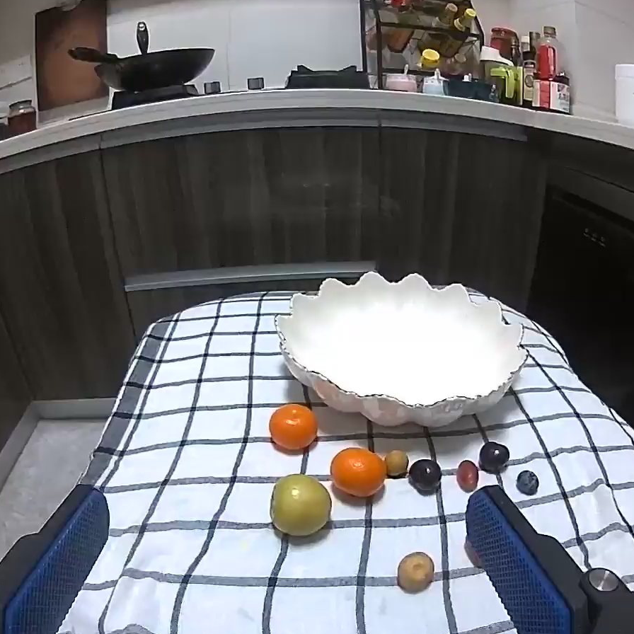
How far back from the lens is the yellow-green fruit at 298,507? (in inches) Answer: 11.8 inches
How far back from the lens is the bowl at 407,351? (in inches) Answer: 21.0 inches
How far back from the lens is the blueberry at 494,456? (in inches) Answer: 13.9 inches
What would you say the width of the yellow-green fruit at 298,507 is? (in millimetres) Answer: 44 millimetres
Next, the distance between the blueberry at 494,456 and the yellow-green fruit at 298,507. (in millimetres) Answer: 188 millimetres
